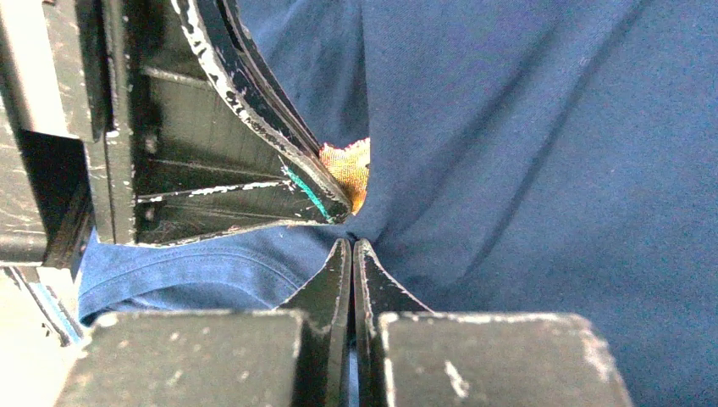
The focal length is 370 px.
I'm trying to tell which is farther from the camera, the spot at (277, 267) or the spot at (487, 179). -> The spot at (277, 267).
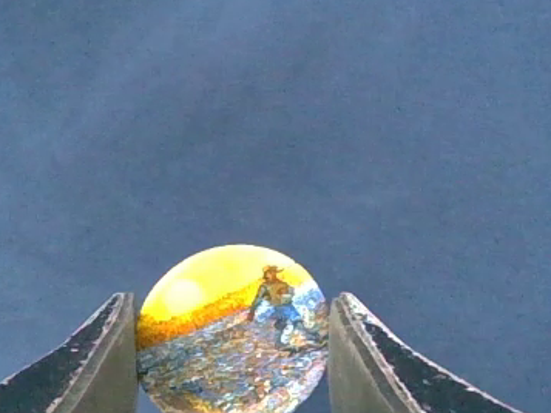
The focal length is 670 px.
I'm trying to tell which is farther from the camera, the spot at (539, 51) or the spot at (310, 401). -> The spot at (539, 51).
